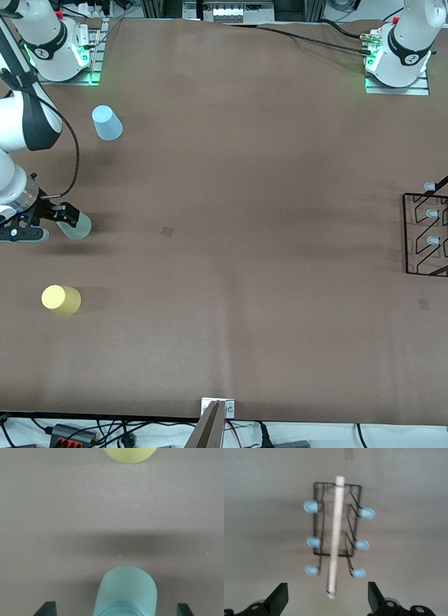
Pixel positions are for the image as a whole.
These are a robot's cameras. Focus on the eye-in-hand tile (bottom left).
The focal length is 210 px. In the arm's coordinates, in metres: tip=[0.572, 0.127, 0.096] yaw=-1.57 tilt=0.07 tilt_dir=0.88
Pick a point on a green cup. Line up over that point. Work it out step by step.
Green cup: at (124, 609)
Going straight down, the gripper lands at: (121, 598)
Gap right in the picture ≈ 0.003 m
Gap up in the picture ≈ -0.009 m
Picture right, in the arm's axes = (cos(yaw), sin(yaw)) = (cos(-1.57), sin(-1.57)) = (0.001, -1.000)
Picture up, in the arm's axes = (-sin(yaw), cos(yaw)) = (1.000, 0.001)
Move = gap right × picture right + gap up × picture up = 0.003 × (0.001, -1.000) + (-0.009) × (1.000, 0.001) = (-0.009, -0.003) m
Target = tip + move = (0.572, 0.127) + (-0.009, -0.003) = (0.563, 0.124) m
Length of the move = √((-0.009)² + (-0.003)²) = 0.009 m
Lined up to begin with (within 0.02 m)? 0.009 < 0.02, so yes
